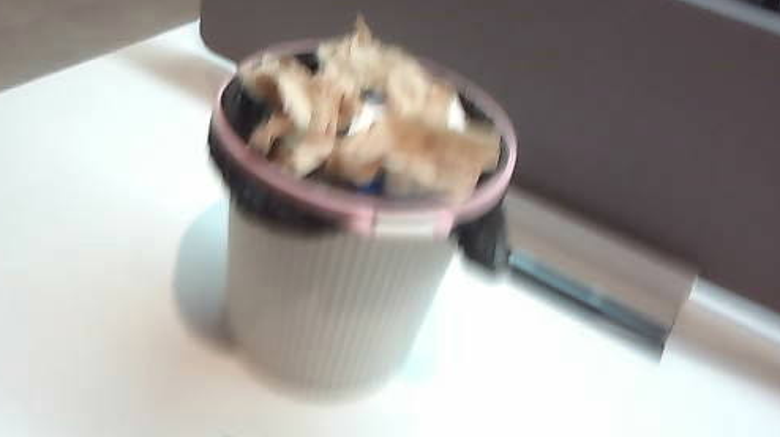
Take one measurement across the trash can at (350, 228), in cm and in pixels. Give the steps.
Physical span ≈ 22.3 cm
Opposite edges: (229, 238), (501, 216)
Span in the image = √((501 - 229)² + (238 - 216)²) = 273 px
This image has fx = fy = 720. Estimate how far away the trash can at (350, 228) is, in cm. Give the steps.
Depth = focal length · physical span / span in the image = 720 · 22.3 / 273 = 58.8 cm
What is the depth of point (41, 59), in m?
2.592
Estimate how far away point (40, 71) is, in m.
2.520
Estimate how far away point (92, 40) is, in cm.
276.6
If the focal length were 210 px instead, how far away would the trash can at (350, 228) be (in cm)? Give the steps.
Depth = focal length · physical span / span in the image = 210 · 22.3 / 273 = 17.2 cm
